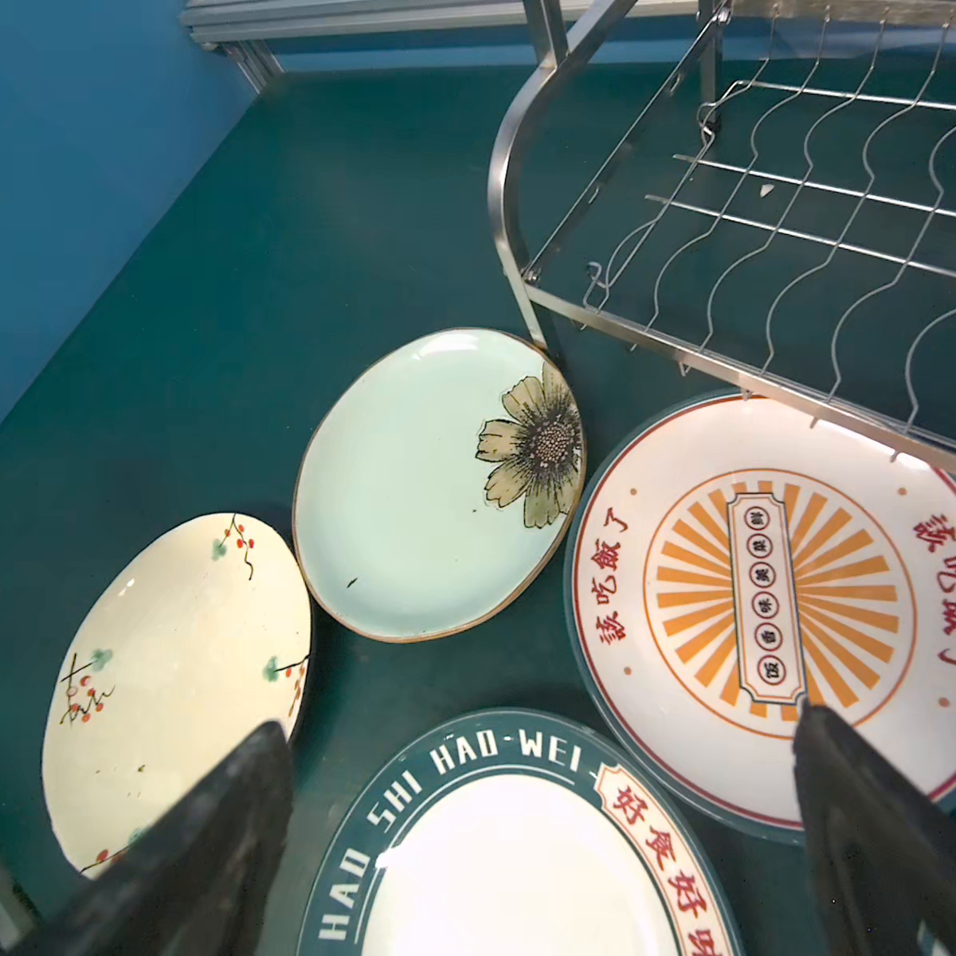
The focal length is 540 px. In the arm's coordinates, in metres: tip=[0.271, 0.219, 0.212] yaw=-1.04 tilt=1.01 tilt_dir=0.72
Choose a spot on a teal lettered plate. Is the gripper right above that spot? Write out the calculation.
Teal lettered plate: pixel (504, 869)
Where the gripper would land: (634, 754)
Gap right in the image ≈ -0.066 m
Gap up in the image ≈ -0.044 m
Image right, in the arm's axes = (cos(yaw), sin(yaw)) = (cos(-1.04), sin(-1.04)) = (0.506, -0.862)
Image up, in the arm's axes = (-sin(yaw), cos(yaw)) = (0.862, 0.506)
Move = gap right · image right + gap up · image up = -0.066 · (0.506, -0.862) + (-0.044) · (0.862, 0.506) = (-0.071, 0.035) m
New position = tip + move = (0.271, 0.219) + (-0.071, 0.035) = (0.200, 0.254) m
Length of the move = √((-0.071)² + 0.035²) = 0.079 m
Lined up (within 0.02 m)? 0.079 ≥ 0.02, so no
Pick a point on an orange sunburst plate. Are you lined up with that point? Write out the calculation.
Orange sunburst plate: pixel (785, 596)
Where the gripper would land: (634, 754)
Gap right in the image ≈ 0.080 m
Gap up in the image ≈ 0.065 m
Image right, in the arm's axes = (cos(yaw), sin(yaw)) = (cos(-1.04), sin(-1.04)) = (0.506, -0.862)
Image up, in the arm's axes = (-sin(yaw), cos(yaw)) = (0.862, 0.506)
Move = gap right · image right + gap up · image up = 0.080 · (0.506, -0.862) + 0.065 · (0.862, 0.506) = (0.097, -0.036) m
New position = tip + move = (0.271, 0.219) + (0.097, -0.036) = (0.368, 0.183) m
Length of the move = √(0.097² + (-0.036)²) = 0.103 m
Lined up (within 0.02 m)? 0.103 ≥ 0.02, so no
